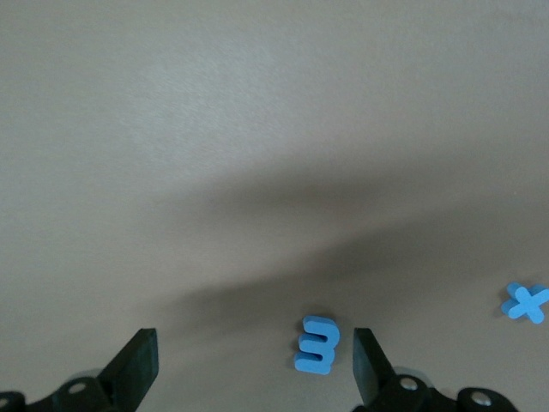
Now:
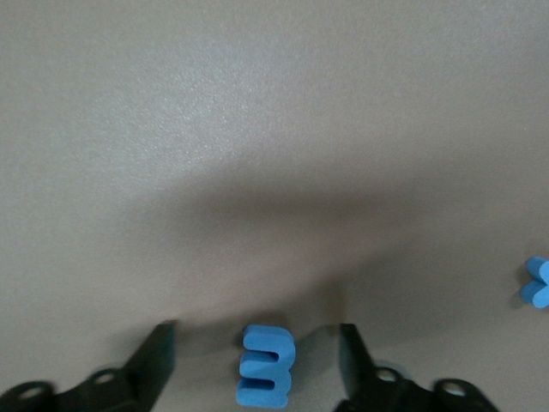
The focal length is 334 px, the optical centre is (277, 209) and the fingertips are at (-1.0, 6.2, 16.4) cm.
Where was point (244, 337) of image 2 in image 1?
[304, 323]
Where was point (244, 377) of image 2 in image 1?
[302, 351]
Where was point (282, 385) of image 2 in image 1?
[328, 359]
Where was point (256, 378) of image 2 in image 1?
[310, 352]
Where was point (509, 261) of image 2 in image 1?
[494, 284]
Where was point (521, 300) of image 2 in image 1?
[501, 312]
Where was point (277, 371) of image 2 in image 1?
[325, 348]
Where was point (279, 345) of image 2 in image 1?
[328, 331]
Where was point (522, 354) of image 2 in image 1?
[498, 350]
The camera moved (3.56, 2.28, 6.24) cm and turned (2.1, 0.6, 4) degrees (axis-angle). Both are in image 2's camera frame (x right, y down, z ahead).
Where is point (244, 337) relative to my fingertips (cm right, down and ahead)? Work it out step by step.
In image 1: (304, 323)
Lens distortion: small
Corrected for the turn = (304, 323) rotated by (-2.1, -0.6, -4) degrees = (309, 335)
Disparity in x = 309 - 244 = 65 px
Pixels from centre = 309 - 277 = 32 px
Depth = (focal length × move right - pixels from centre × move ahead) / disparity = (334 × 3.56 - 32 × 6.24) / 65 = (1189.04 - 199.68) / 65 = 989.36 / 65 = 15.2 cm
Right of the camera = (x - centre x) × depth / focal length = (244 - 277) × 15.2 / 334 = -1.5 cm
Down from the camera = (y - centre y) × depth / focal length = (337 - 209) × 15.2 / 334 = 5.8 cm
Offset = (right, down, depth) - fingertips = (-1.5, 5.8, 15.2) - (-1.0, 6.2, 16.4) = (-0.5, -0.4, -1.2) cm
Would closing now pinch that exact spot? yes
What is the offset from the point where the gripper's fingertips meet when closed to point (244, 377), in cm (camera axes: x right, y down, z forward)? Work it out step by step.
In image 1: (302, 351)
Lens distortion: small
Corrected for the turn = (302, 351) rotated by (-2.1, -0.6, -4) degrees = (309, 364)
Disparity in x = 309 - 244 = 65 px
Pixels from centre = 309 - 277 = 32 px
Depth = (focal length × move right - pixels from centre × move ahead) / disparity = (334 × 3.56 - 32 × 6.24) / 65 = (1189.04 - 199.68) / 65 = 989.36 / 65 = 15.2 cm
Right of the camera = (x - centre x) × depth / focal length = (244 - 277) × 15.2 / 334 = -1.5 cm
Down from the camera = (y - centre y) × depth / focal length = (377 - 209) × 15.2 / 334 = 7.6 cm
Offset = (right, down, depth) - fingertips = (-1.5, 7.6, 15.2) - (-1.0, 6.2, 16.4) = (-0.5, 1.4, -1.2) cm
Would closing now pinch that exact spot? maybe
